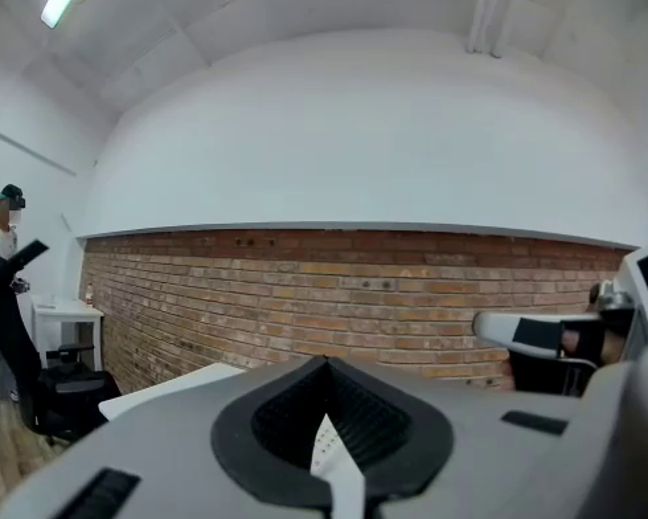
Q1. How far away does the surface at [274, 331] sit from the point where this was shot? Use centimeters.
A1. Close to 87.1 centimeters.

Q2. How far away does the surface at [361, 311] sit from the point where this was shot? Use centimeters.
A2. Close to 81.5 centimeters.

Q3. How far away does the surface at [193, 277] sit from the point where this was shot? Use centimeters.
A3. Close to 102.1 centimeters.

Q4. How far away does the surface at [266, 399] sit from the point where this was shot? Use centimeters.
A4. Close to 6.3 centimeters.

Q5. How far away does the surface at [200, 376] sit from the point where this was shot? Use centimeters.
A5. Close to 72.2 centimeters.

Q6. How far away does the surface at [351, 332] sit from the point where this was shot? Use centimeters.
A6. Close to 80.7 centimeters.

